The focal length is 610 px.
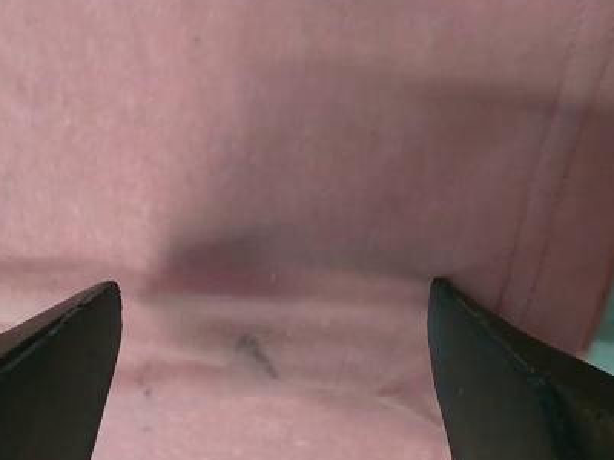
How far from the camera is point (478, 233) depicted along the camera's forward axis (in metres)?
0.14

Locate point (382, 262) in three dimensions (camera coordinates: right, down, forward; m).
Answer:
(0.018, 0.008, 0.147)

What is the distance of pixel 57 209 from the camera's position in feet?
0.53

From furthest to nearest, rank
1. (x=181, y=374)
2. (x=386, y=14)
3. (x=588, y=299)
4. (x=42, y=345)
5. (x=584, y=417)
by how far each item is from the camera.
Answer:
(x=181, y=374) > (x=588, y=299) > (x=386, y=14) > (x=42, y=345) > (x=584, y=417)

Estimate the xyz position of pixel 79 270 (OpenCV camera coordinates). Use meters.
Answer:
(-0.065, 0.012, 0.170)

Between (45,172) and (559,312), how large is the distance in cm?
13.5

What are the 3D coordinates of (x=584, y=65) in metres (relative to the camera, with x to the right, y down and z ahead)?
(0.054, -0.032, 0.118)

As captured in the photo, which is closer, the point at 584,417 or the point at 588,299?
the point at 584,417

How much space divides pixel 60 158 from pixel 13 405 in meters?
0.08

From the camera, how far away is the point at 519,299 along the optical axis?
0.476ft

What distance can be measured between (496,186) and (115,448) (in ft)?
0.50

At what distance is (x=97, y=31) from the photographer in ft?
0.45

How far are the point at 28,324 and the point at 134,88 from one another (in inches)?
2.39

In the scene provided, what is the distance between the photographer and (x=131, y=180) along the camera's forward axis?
153 millimetres

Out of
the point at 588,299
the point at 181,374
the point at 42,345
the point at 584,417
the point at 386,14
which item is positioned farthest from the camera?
the point at 181,374

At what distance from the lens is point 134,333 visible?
0.578ft

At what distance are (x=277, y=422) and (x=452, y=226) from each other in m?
0.08

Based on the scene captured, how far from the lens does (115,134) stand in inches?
5.83

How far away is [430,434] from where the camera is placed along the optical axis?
171mm

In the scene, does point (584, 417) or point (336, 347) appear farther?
point (336, 347)

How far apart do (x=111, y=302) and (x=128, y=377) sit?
0.06 meters

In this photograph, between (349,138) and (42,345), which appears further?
(349,138)

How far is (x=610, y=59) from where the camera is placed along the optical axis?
11.7 cm
